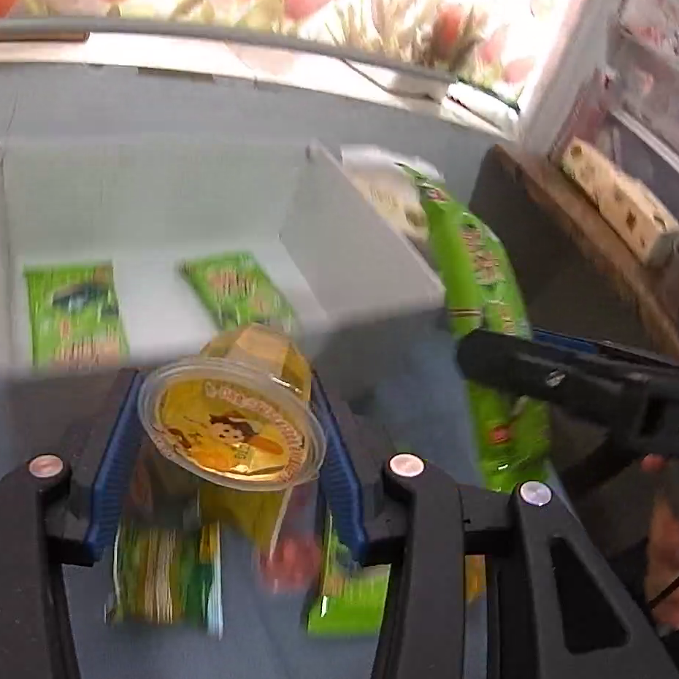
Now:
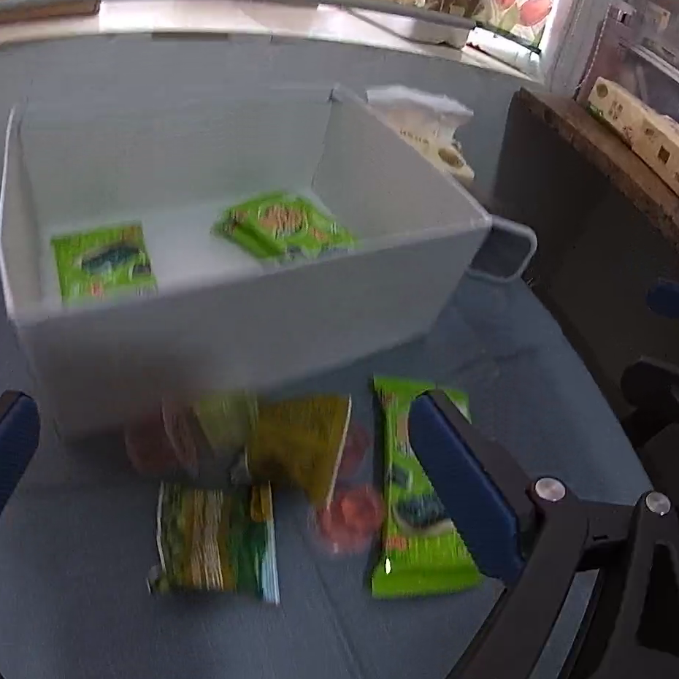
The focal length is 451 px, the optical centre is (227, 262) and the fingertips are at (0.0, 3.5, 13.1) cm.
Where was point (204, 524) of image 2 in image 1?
[157, 561]
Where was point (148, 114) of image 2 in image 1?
[128, 162]
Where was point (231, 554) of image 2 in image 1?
[180, 588]
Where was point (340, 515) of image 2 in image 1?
[282, 560]
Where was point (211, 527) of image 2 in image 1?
[163, 563]
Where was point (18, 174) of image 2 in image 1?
out of view
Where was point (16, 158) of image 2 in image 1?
out of view
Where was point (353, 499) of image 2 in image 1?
[294, 546]
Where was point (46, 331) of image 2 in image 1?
[18, 365]
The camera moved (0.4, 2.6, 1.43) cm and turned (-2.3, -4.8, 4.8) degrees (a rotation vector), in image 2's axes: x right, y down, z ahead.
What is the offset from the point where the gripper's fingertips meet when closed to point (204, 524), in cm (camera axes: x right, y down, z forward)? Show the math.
Match in image 1: (157, 561)
Lens distortion: too large to triangulate
Depth ≈ 20.3 cm
Right of the camera ≈ -1.1 cm
Down from the camera ≈ 13.4 cm
From the fingertips = (right, down, depth) − fingertips = (-1.1, 13.4, 20.3) − (0.0, 3.5, 13.1) = (-1.1, 9.9, 7.2) cm
If I closed now, would that point be between the fingertips? no
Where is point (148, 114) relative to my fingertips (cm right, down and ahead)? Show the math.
Match in image 1: (128, 162)
Lens distortion: too large to triangulate
Depth ≈ 34.0 cm
Right of the camera ≈ -6.2 cm
Down from the camera ≈ -11.7 cm
From the fingertips = (right, down, depth) − fingertips = (-6.2, -11.7, 34.0) − (0.0, 3.5, 13.1) = (-6.2, -15.2, 20.9) cm
If I closed now, would that point be between the fingertips? no
